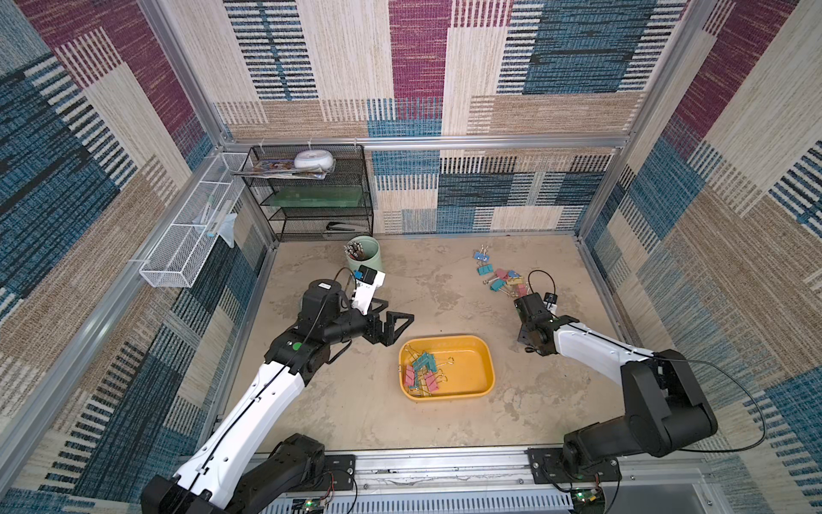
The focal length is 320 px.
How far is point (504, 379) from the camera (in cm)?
88.9
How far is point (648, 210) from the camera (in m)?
0.915
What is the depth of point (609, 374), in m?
0.531
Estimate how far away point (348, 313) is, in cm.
63.4
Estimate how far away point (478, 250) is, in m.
1.182
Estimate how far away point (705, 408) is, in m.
0.451
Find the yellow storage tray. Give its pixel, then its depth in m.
(471, 374), 0.891 m
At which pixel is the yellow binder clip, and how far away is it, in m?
(424, 390), 0.847 m
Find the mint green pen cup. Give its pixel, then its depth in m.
(371, 259), 0.963 m
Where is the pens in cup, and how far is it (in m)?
(354, 249), 0.954 m
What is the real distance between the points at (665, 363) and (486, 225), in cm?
82.6
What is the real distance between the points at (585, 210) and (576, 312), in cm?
40.9
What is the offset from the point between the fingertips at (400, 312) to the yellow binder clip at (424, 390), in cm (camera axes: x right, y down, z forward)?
5.7, 22.1, 12.3
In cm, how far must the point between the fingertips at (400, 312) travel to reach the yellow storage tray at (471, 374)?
31.6
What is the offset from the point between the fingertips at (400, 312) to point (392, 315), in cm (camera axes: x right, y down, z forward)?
-1.0, -0.8, -10.1
